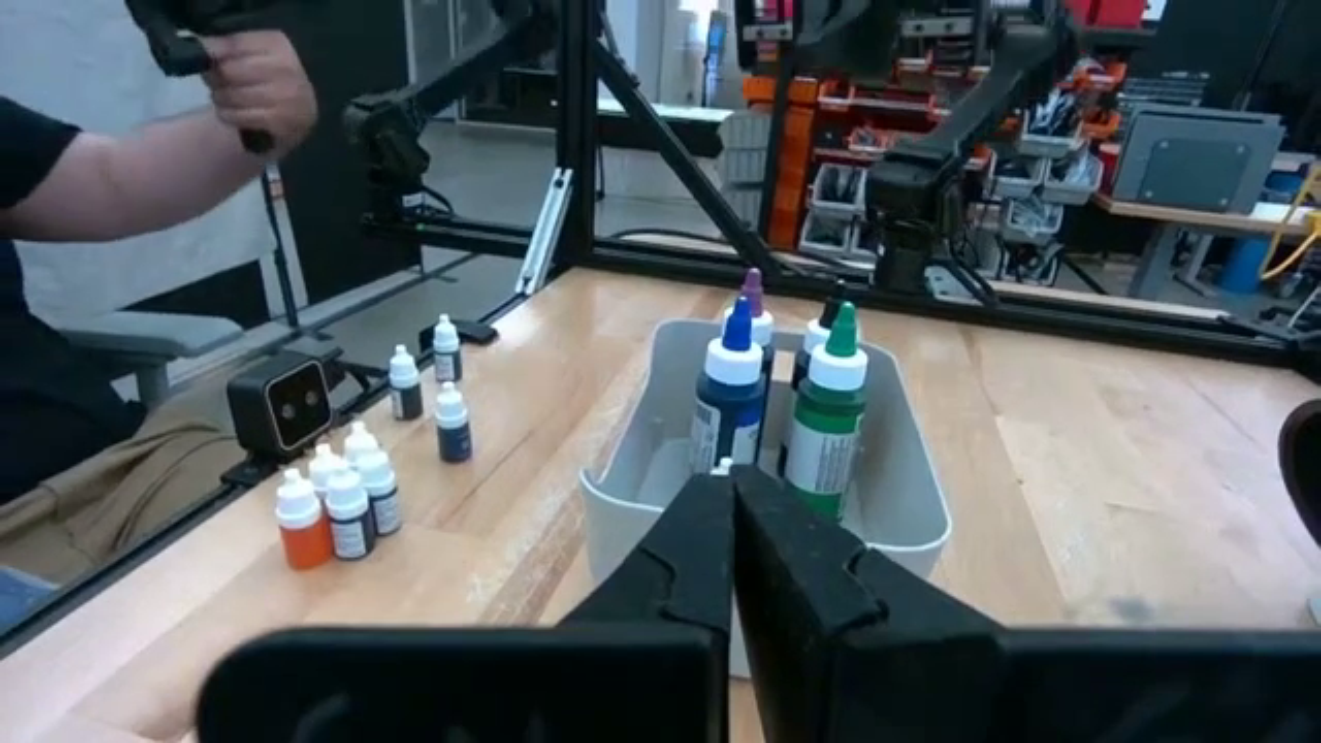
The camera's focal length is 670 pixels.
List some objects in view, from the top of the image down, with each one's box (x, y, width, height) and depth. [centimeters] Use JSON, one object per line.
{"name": "gray metal box", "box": [1113, 105, 171, 110], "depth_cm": 183.7}
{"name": "gray plastic bin", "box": [1018, 111, 68, 48], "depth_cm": 192.1}
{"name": "gray plastic bin", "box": [1042, 153, 62, 53], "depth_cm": 192.6}
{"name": "gray plastic bin", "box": [991, 159, 58, 41], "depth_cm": 198.4}
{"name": "gray plastic bin", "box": [1001, 200, 64, 46], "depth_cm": 200.7}
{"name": "blue bucket", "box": [1218, 239, 51, 56], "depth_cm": 314.0}
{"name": "blue glue bottle", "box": [724, 268, 50, 153], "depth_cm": 35.9}
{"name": "blue glue bottle", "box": [689, 297, 77, 178], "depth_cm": 32.0}
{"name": "green glue bottle", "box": [784, 301, 85, 219], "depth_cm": 32.2}
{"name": "gray plastic bin", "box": [580, 320, 372, 357], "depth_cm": 30.4}
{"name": "black cube camera", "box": [227, 353, 107, 109], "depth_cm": 36.9}
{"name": "blue glue bottle", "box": [436, 382, 37, 80], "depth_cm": 38.9}

